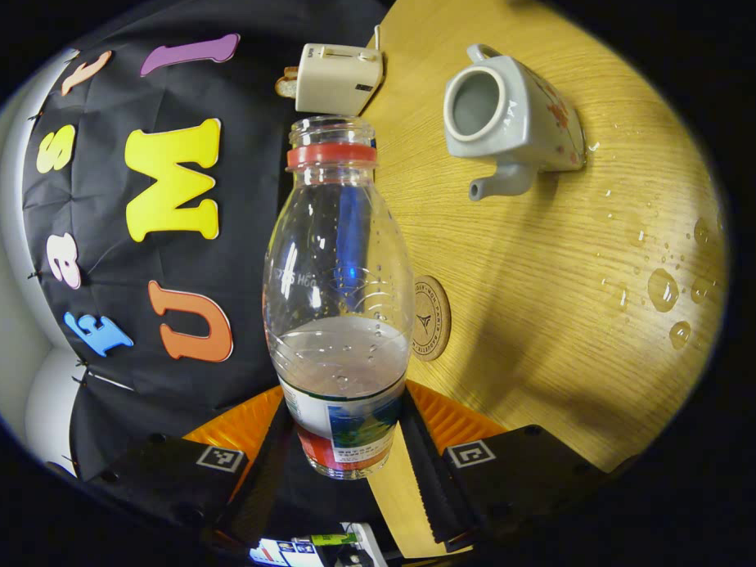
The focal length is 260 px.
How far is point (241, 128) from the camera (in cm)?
48.8
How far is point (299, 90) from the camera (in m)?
0.328
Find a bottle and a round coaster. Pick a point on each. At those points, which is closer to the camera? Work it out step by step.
Bottle: pixel (336, 277), depth ≈ 8.4 cm
Round coaster: pixel (431, 332), depth ≈ 24.5 cm
Depths: 8.4 < 24.5
Closer to the camera: bottle
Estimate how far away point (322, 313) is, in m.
0.085
